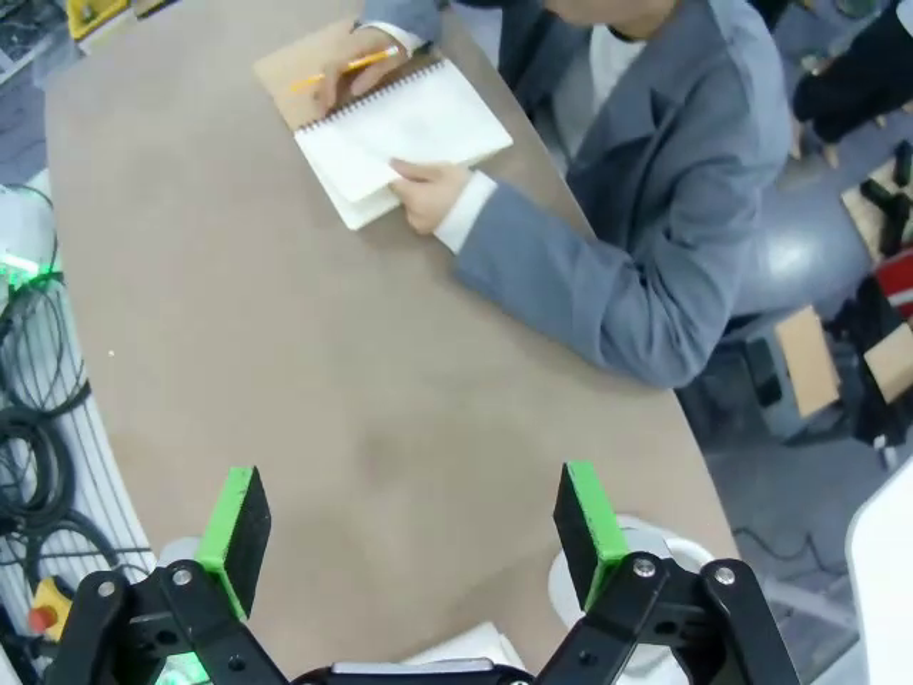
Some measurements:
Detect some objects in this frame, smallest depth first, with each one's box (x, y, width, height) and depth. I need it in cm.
white paper: [312, 166, 89, 65], 53.3 cm
yellow plastic case: [33, 578, 40, 64], 53.5 cm
white paper: [295, 126, 104, 77], 53.8 cm
cardboard box: [864, 324, 49, 80], 99.5 cm
cardboard box: [776, 307, 63, 110], 103.6 cm
cardboard box: [842, 158, 71, 106], 156.0 cm

